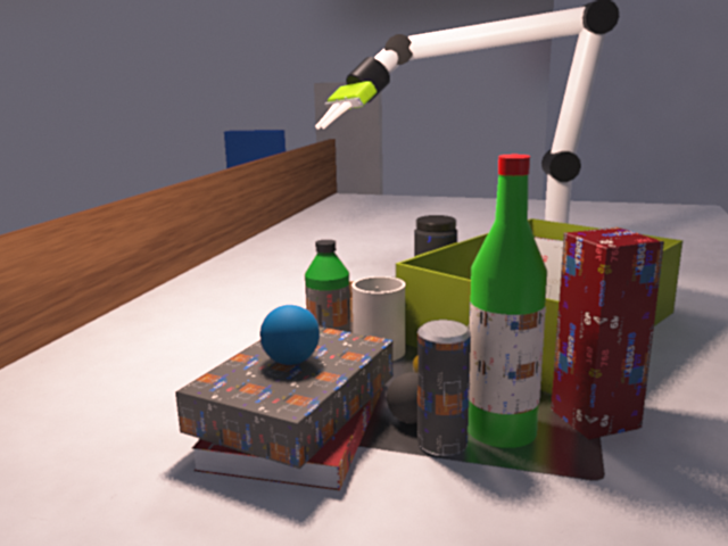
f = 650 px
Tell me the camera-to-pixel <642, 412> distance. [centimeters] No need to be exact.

Around 72 centimeters.

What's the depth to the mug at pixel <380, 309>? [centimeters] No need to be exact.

Estimated at 87 centimeters.

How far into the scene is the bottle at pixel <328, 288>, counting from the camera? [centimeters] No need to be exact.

It's about 91 centimeters away.

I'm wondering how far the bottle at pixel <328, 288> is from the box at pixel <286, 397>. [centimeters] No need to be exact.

About 29 centimeters, straight-line.

